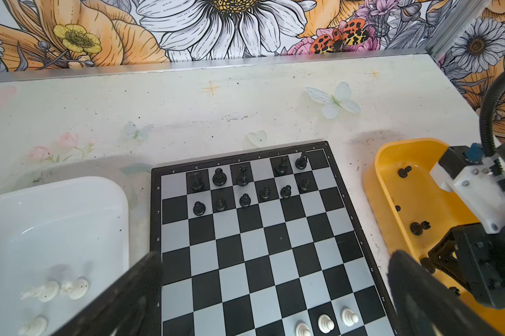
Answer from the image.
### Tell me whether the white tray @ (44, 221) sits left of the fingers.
Yep.

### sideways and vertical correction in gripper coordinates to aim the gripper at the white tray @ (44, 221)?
283 mm left / 130 mm down.

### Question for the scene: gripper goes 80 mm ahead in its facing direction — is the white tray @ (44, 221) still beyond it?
Yep.

